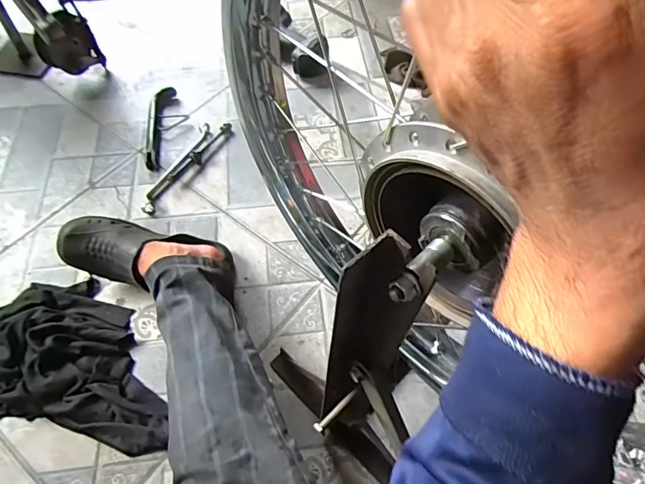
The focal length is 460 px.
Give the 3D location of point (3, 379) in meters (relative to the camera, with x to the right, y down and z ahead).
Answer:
(-0.481, 0.207, 0.685)

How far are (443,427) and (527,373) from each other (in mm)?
45

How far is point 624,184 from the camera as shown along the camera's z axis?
4.85 inches

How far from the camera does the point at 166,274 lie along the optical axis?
704mm

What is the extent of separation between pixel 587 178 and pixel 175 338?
0.602m

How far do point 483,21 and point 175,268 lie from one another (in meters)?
0.640

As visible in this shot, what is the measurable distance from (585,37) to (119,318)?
80.0 centimetres

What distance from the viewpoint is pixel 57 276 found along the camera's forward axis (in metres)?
0.797

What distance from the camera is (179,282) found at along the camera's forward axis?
0.688 m

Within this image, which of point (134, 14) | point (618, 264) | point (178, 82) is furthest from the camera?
point (134, 14)

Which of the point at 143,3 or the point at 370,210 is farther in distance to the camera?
the point at 143,3

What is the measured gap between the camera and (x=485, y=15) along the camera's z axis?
123 millimetres

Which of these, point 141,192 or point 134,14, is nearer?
point 141,192

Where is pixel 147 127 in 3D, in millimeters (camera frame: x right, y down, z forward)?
(-385, -252, 1002)

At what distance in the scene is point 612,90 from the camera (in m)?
0.107

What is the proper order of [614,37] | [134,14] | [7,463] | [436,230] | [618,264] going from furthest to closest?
[134,14] > [7,463] > [436,230] > [618,264] > [614,37]

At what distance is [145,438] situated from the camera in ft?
2.179

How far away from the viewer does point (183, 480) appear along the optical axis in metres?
0.503

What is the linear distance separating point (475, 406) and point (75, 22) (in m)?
1.201

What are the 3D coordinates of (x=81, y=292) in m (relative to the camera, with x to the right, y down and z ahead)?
(-0.416, 0.088, 0.787)

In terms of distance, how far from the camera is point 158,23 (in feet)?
3.949

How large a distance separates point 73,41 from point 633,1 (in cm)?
118.6
